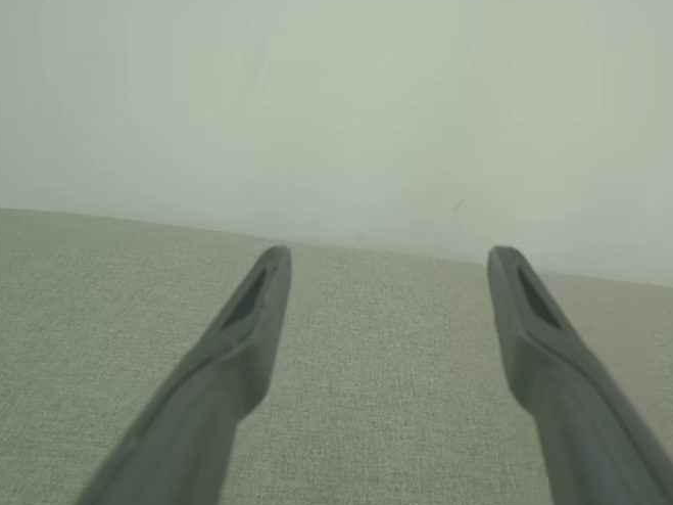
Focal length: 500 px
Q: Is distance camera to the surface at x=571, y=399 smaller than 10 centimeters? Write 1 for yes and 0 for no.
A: 1
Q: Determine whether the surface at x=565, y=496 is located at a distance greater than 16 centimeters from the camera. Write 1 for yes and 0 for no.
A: 0
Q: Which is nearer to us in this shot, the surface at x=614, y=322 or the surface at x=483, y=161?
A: The surface at x=614, y=322
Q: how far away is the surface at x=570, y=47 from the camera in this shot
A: 51.6 centimeters
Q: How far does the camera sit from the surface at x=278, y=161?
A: 58.5 centimeters
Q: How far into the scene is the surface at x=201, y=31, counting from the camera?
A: 51.8 centimeters
